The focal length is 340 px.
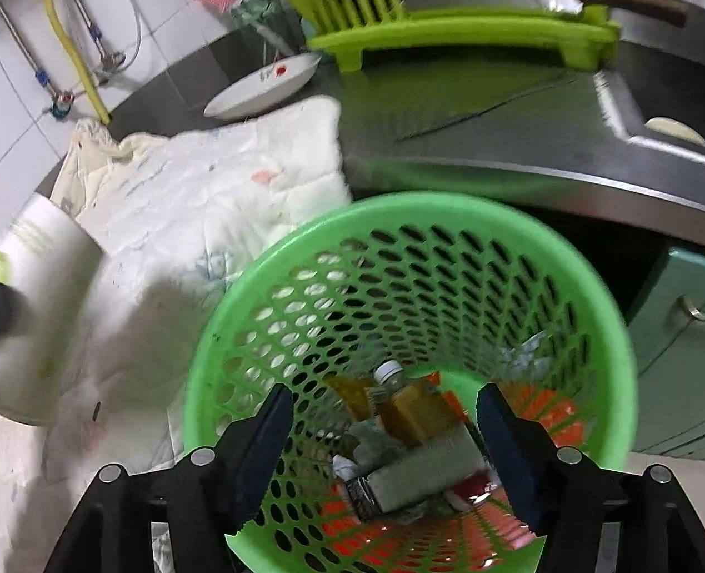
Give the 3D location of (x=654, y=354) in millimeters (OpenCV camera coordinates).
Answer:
(314, 68, 249)

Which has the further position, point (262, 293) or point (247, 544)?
point (262, 293)

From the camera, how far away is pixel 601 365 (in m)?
0.140

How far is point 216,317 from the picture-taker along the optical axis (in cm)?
23.6

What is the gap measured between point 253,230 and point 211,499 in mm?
222

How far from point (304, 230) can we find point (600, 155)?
0.227 m

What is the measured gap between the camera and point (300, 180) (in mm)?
255

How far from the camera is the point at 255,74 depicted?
481mm

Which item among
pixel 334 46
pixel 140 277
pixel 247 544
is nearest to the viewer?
pixel 247 544

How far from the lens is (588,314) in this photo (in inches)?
6.17

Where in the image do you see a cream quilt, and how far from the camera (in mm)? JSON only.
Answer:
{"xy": [206, 203], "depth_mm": 259}

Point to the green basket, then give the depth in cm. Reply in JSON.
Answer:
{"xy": [600, 314], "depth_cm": 14.8}

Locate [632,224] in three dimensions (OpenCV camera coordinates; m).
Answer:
(0.186, -0.045, 0.170)

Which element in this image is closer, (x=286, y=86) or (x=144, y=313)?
(x=144, y=313)

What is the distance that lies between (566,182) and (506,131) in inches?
2.64

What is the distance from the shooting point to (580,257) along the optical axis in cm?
17.0

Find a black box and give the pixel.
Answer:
(417, 469)

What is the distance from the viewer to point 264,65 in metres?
0.581

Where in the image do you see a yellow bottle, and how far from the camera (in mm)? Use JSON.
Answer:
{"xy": [411, 408], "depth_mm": 314}

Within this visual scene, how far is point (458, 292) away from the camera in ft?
0.937

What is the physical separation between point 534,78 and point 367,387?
372 millimetres
